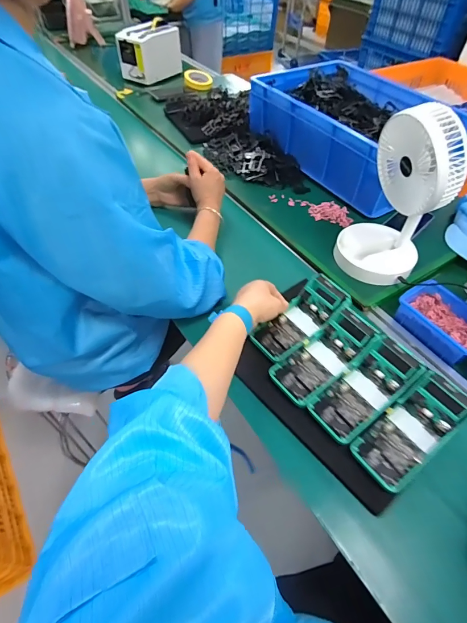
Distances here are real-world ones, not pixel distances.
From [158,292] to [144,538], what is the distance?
383mm

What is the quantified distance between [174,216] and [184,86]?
71.9 centimetres

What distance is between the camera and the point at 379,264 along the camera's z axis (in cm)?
73.3

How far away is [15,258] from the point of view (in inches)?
18.04

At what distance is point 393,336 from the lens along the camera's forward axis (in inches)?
23.93

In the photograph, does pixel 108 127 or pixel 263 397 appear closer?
pixel 108 127

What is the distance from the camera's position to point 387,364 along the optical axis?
0.494 metres

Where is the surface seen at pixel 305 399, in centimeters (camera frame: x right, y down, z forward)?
(10.6, 13.1, 49.1)

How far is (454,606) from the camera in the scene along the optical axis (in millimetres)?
348

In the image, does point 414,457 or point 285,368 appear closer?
point 414,457

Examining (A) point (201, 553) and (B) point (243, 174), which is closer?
(A) point (201, 553)

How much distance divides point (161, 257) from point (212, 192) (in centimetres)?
29.1

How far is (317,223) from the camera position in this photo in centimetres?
78.8

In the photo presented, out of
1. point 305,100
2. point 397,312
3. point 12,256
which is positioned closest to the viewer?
point 12,256

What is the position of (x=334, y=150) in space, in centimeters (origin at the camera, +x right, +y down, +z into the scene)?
(23.5, -36.9, 79.4)

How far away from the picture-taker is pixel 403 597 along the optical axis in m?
0.360

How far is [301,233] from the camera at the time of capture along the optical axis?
76.1 centimetres

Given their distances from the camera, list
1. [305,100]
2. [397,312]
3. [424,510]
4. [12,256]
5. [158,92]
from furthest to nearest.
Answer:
[158,92] → [305,100] → [397,312] → [12,256] → [424,510]

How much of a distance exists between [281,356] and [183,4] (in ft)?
7.417

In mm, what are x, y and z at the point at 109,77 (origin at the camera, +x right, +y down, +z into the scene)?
(-591, -1120, 1701)

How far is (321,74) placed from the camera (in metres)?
0.954

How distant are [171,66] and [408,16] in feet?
3.404

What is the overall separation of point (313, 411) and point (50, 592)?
0.372 meters
